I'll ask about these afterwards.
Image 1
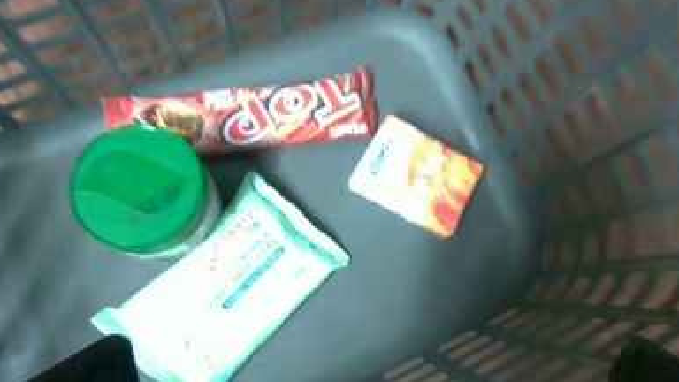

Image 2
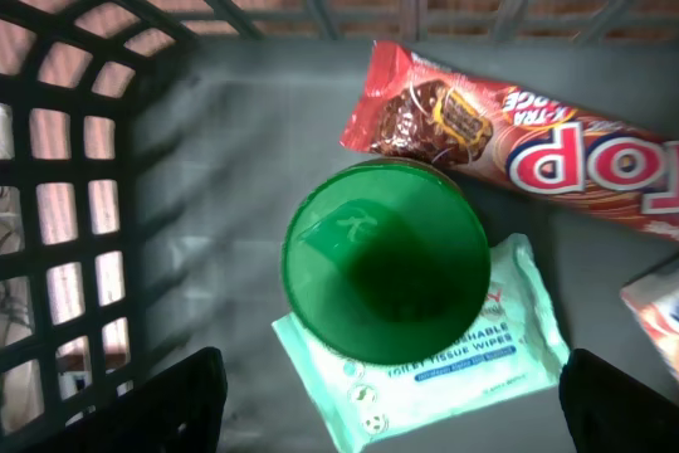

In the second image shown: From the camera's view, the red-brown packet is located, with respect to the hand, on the right.
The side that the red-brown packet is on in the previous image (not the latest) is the left.
